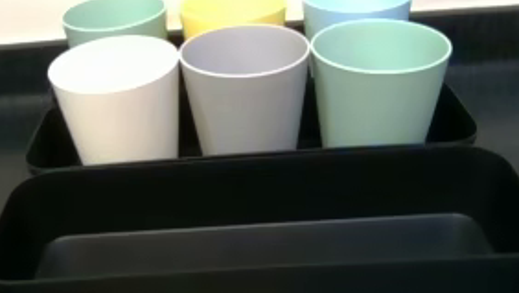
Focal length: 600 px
In the real world, how wide is the mint green cup seen at 394,96?
Options: 4.2 centimeters | 6.5 centimeters
=> 6.5 centimeters
What's the length of the vector from the black tray seen at 361,233 to the mint green cup seen at 394,96?
Options: 7.7 centimeters | 3.8 centimeters
=> 7.7 centimeters
Distance of the black tray seen at 361,233 from the lens?
Options: 48.2 centimeters | 70.9 centimeters | 32.7 centimeters
=> 32.7 centimeters
